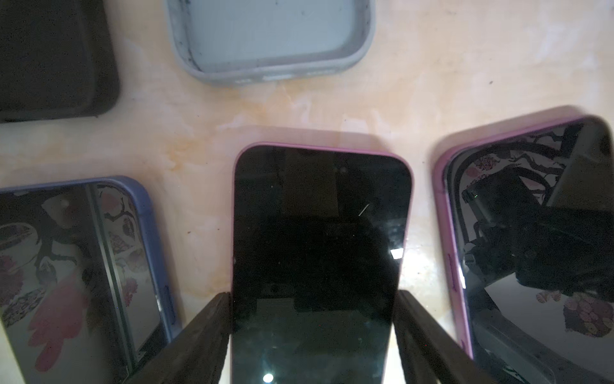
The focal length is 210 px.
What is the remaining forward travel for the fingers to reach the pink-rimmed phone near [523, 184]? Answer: About 17 mm.
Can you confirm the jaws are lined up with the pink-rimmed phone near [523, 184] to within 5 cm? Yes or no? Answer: no
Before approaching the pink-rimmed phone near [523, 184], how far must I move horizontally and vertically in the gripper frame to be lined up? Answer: 90 mm right and 47 mm up.
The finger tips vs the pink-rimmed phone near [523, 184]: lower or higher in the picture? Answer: Lower.
